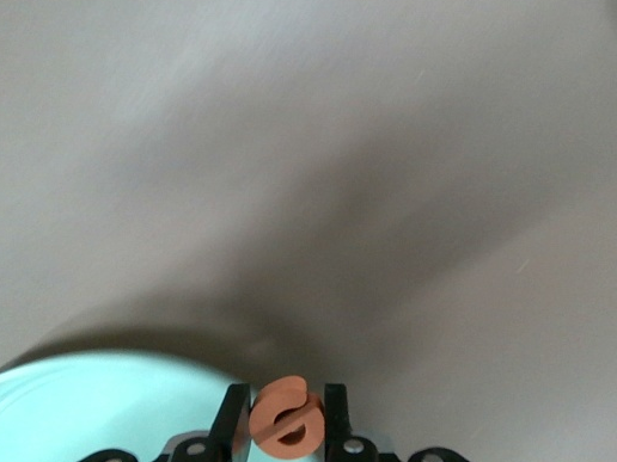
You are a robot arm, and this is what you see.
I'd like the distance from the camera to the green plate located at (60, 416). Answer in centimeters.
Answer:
21.5
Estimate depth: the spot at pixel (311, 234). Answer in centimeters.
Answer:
20.7
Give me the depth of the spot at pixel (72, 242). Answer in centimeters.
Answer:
19.9
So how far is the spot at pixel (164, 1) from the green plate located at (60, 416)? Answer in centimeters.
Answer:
18.8
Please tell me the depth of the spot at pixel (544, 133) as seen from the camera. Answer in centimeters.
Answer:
20.2
